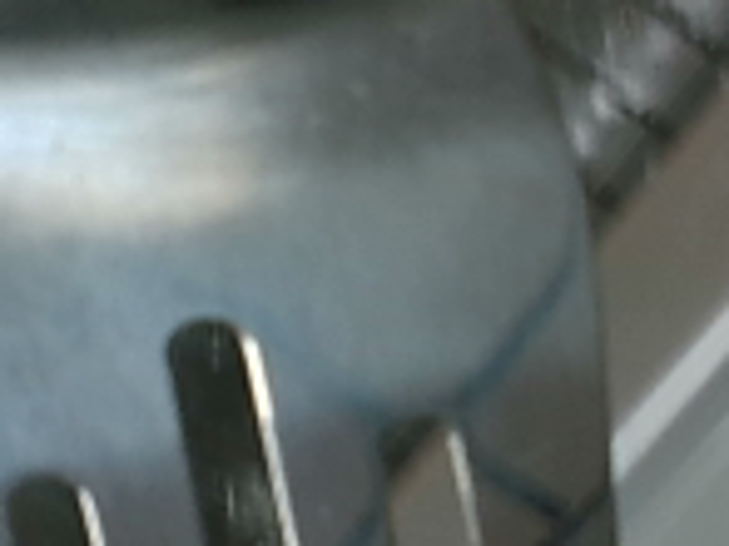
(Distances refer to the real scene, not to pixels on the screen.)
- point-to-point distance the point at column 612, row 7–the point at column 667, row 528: 18.7 centimeters
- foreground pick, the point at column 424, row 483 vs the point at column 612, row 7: The point at column 424, row 483
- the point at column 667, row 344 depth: 19.1 centimeters
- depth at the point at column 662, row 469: 19.4 centimeters
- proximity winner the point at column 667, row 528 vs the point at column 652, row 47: The point at column 667, row 528
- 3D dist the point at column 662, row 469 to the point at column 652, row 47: 19.0 centimeters
